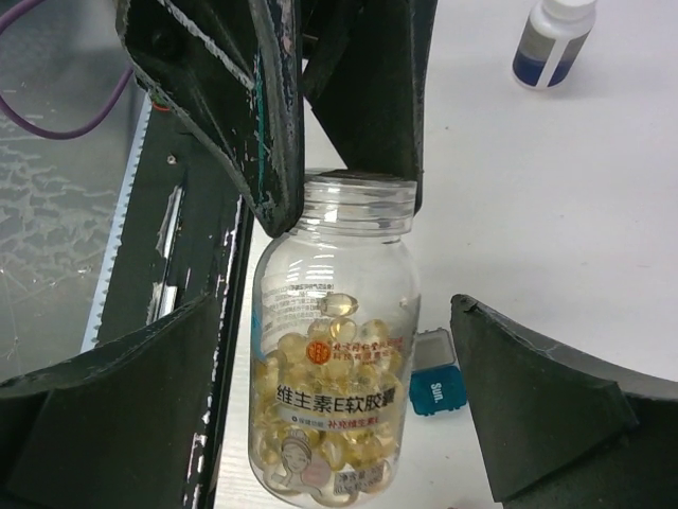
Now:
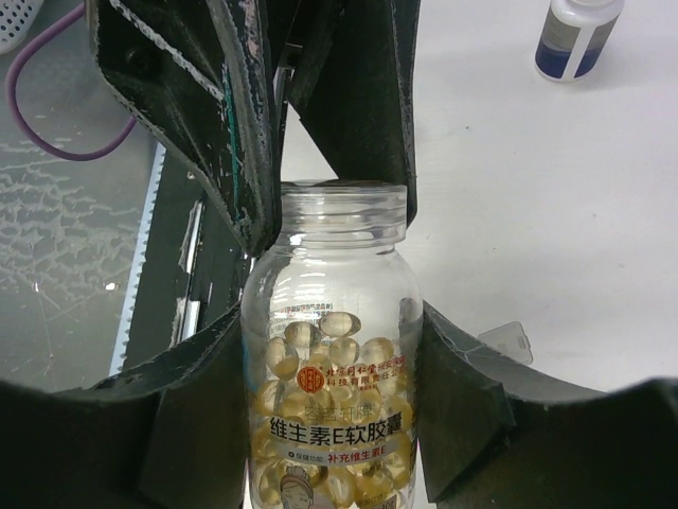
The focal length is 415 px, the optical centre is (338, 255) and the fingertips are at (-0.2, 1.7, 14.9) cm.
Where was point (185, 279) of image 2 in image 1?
[163, 264]
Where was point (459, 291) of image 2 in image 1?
[433, 282]
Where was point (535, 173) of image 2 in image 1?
[508, 174]
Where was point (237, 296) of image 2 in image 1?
[216, 282]
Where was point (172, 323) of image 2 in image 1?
[147, 308]
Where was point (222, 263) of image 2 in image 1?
[201, 249]
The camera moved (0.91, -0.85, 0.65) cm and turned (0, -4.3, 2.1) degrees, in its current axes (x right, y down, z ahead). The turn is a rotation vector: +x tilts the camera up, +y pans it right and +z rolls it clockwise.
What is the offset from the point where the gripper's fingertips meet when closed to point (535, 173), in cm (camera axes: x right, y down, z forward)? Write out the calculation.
In image 1: (508, 174)
Lens distortion: small
Corrected for the turn = (508, 174) rotated by (0, 4.3, -2.1) degrees = (542, 164)
Shift in y = 164 − 173 = -9 px, too small to triangulate
Depth by eye ≈ 34.3 cm
Right of the camera ≈ 16.4 cm
Down from the camera ≈ -6.9 cm
Offset = (right, down, depth) − fingertips = (16.4, -6.9, 34.3) − (-0.2, 1.7, 14.9) = (16.6, -8.6, 19.4) cm
If I closed now, would that point be between the fingertips? no
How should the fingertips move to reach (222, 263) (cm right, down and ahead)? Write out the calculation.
In image 1: (201, 249)
Lens distortion: small, but the shift is too small to rely on once the turn is undone
Depth by eye ≈ 37.7 cm
Right of the camera = (x − centre x) × depth / focal length = (222 − 338) × 37.7 / 415 = -10.5 cm
Down from the camera = (y − centre y) × depth / focal length = (263 − 255) × 37.7 / 415 = 0.7 cm
Offset = (right, down, depth) − fingertips = (-10.5, 0.7, 37.7) − (-0.2, 1.7, 14.9) = (-10.3, -1.0, 22.8) cm
If I closed now, would that point be between the fingertips? no
